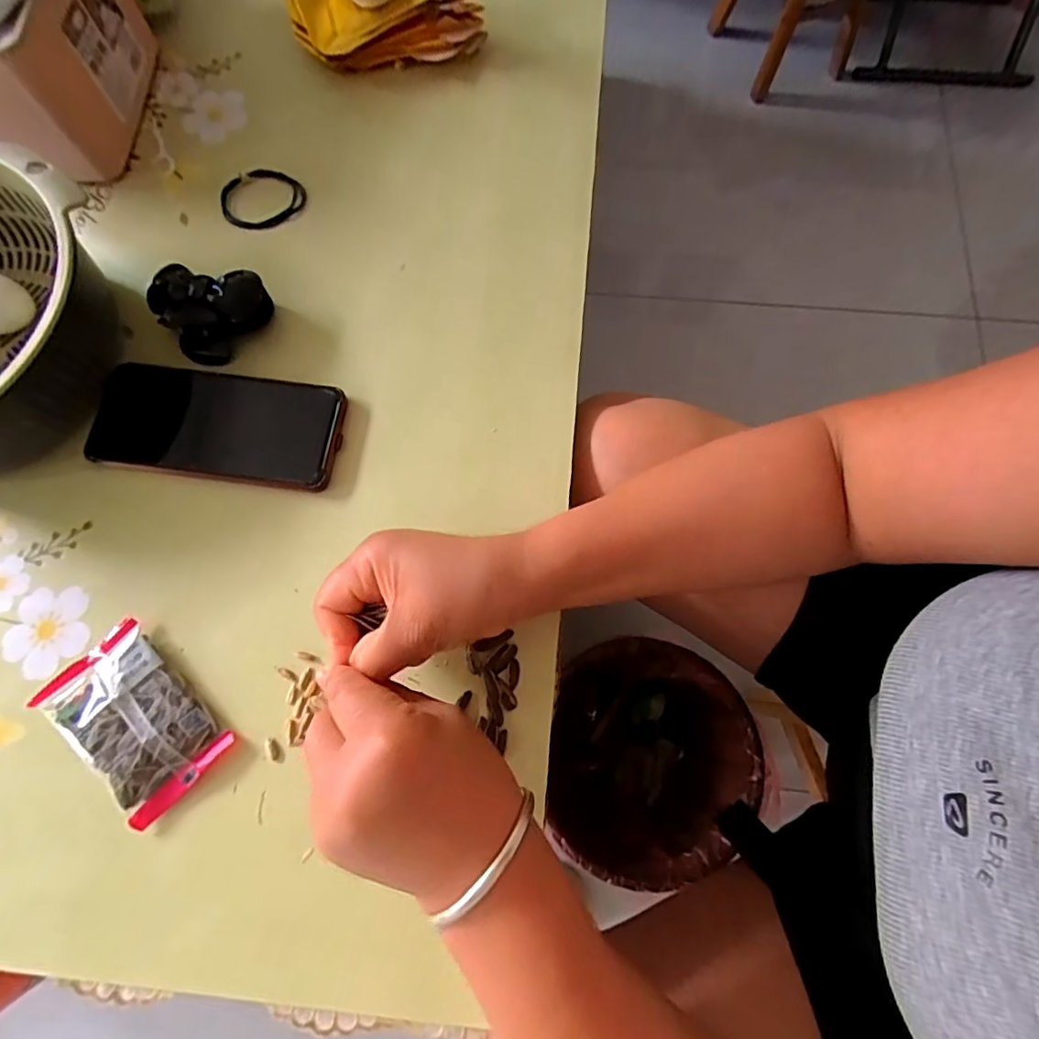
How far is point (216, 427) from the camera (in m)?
0.361
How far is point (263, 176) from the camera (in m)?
0.426
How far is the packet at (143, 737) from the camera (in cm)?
31.5
